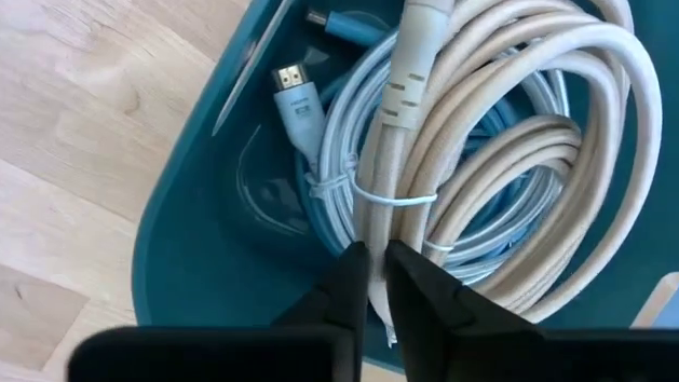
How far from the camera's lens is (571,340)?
34mm

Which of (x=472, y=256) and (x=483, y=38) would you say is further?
(x=472, y=256)

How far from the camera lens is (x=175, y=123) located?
0.596 feet

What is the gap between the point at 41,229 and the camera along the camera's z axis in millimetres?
172

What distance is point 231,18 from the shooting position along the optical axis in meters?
0.18

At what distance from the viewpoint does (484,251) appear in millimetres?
179

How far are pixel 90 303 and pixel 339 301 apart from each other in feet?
0.61

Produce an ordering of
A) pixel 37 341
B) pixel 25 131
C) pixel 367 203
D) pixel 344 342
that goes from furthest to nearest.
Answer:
pixel 37 341, pixel 25 131, pixel 367 203, pixel 344 342

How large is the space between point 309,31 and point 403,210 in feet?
0.42

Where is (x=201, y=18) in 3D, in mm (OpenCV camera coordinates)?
(-69, -86, 174)

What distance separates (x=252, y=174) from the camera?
0.20 meters

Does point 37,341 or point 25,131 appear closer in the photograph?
point 25,131

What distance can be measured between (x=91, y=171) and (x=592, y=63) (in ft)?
0.72

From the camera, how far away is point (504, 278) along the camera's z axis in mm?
151

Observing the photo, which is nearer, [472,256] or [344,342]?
[344,342]

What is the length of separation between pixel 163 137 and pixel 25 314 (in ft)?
0.38

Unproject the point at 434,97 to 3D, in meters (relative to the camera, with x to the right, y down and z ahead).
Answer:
(0.028, -0.027, 0.103)

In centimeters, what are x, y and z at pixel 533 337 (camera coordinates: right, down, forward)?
(2.1, 1.6, 3.7)

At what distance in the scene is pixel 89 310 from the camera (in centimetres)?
18.9

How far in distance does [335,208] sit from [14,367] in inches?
7.49

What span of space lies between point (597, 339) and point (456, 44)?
0.290 feet

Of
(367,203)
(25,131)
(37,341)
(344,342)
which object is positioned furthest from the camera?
(37,341)

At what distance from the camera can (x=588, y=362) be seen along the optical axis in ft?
0.12
